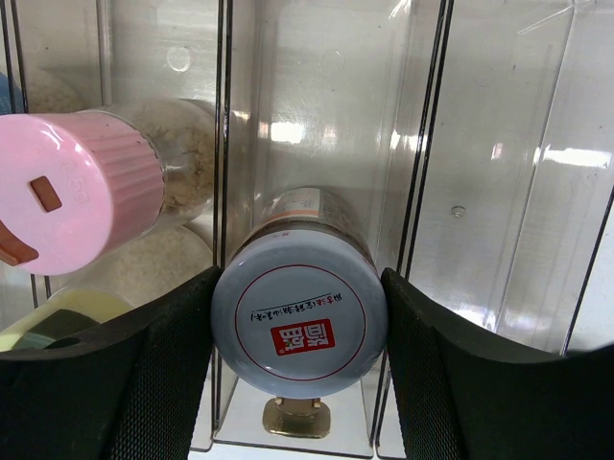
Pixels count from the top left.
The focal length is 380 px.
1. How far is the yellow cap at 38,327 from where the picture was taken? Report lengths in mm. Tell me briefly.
That's 121 millimetres.
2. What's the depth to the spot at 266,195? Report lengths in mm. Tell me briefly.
Around 214 millimetres.
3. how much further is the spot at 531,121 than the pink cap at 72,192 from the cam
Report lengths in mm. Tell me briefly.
Just about 96 millimetres.
